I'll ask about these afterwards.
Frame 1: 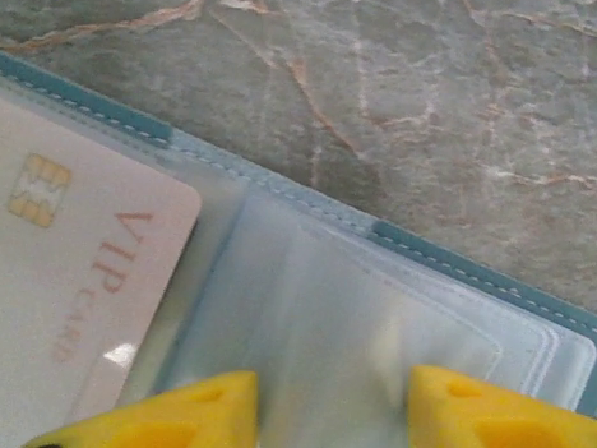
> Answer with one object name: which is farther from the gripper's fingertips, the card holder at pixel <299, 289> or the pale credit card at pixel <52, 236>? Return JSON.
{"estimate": "pale credit card"}
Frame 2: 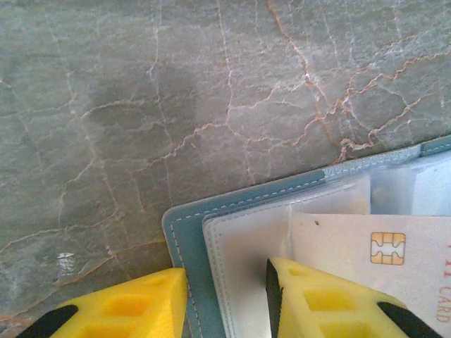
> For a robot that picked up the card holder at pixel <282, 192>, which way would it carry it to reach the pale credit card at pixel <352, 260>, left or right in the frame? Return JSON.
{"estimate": "right"}
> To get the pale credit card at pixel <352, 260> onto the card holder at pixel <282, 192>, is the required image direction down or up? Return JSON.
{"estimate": "up"}
